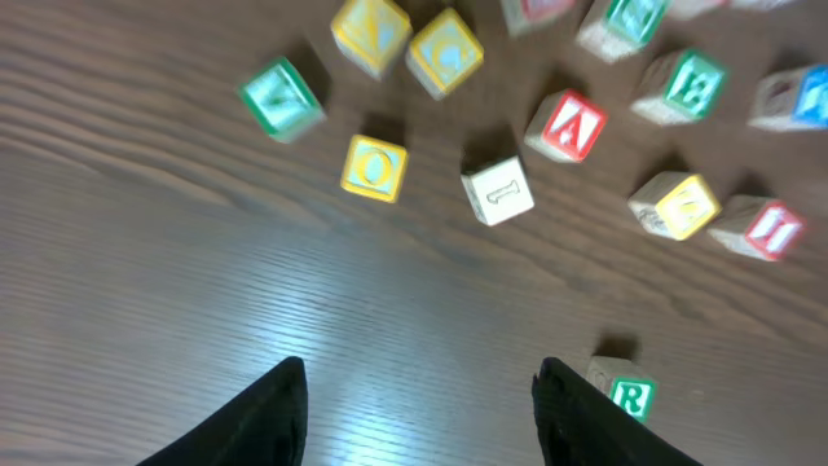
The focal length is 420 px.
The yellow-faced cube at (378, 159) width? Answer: 3.0 centimetres or so.
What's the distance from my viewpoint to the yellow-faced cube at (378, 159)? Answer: 22.6 centimetres, roughly.
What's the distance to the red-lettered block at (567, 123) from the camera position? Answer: I'd say 23.4 centimetres.
